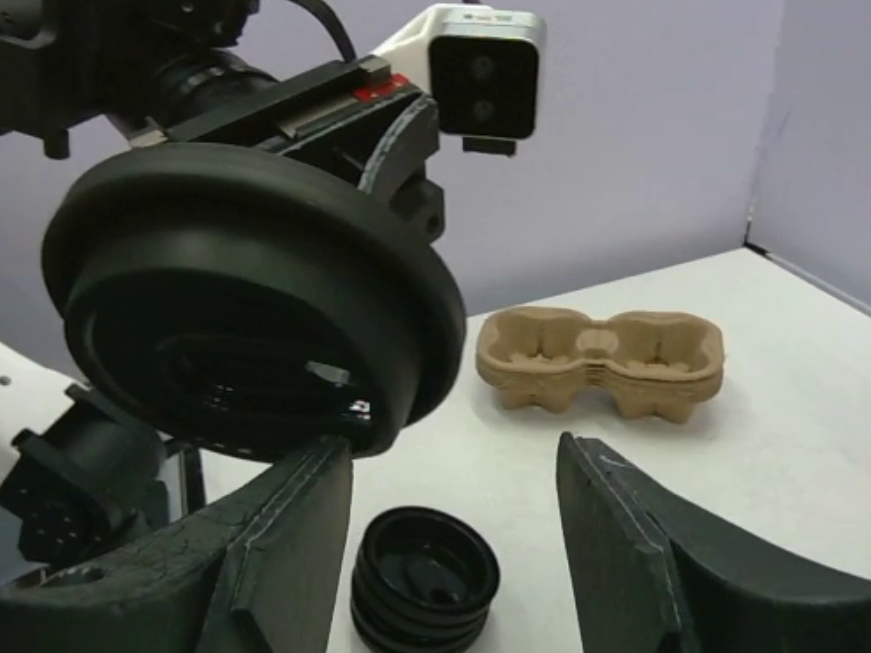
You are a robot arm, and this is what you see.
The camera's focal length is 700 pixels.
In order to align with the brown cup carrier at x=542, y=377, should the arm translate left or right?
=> right
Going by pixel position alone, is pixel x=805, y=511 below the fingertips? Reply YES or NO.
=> YES
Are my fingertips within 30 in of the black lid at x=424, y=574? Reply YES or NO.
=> YES
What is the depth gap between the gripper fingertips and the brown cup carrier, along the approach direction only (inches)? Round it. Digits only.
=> 11
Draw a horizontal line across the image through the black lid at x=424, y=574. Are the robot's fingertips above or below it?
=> above
